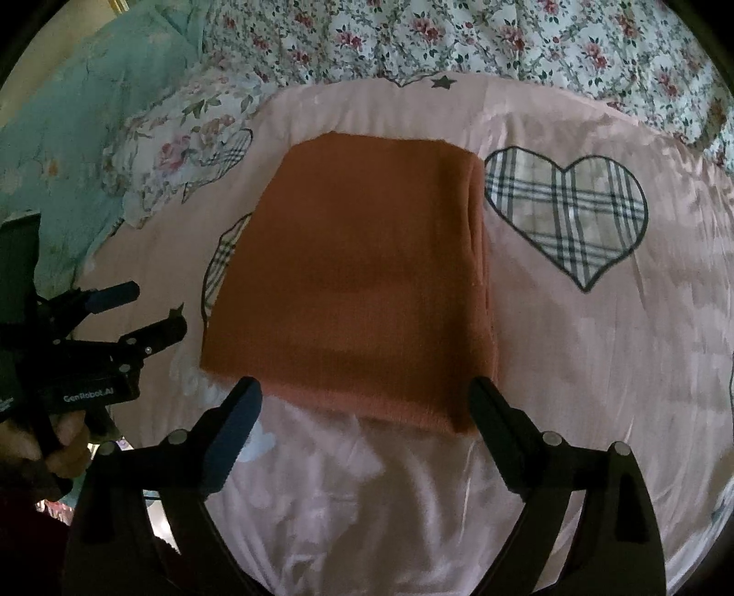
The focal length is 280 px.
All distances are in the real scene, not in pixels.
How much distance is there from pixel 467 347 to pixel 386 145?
234 mm

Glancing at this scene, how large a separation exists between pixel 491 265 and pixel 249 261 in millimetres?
211

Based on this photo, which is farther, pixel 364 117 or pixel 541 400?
pixel 364 117

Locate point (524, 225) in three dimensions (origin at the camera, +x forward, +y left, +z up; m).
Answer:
(0.230, -0.153, 0.073)

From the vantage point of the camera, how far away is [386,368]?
171 millimetres

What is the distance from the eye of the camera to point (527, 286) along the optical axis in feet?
0.637

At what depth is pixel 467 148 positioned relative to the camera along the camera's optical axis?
0.936ft

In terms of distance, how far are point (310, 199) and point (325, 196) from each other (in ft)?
0.048

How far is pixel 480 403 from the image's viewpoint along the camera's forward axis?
0.320ft

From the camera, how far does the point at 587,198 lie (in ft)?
0.692

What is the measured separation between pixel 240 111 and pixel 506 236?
0.596 meters

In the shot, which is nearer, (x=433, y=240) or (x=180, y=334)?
(x=180, y=334)

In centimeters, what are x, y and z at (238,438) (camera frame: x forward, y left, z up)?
(8.4, 4.4, -4.8)

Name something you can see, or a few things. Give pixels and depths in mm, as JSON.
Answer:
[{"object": "pink bedcover", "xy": [597, 367], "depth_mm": 139}]

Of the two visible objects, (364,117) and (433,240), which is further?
(364,117)

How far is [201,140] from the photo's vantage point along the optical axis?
1.544 ft

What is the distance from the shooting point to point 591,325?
0.512ft

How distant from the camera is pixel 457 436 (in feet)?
0.516
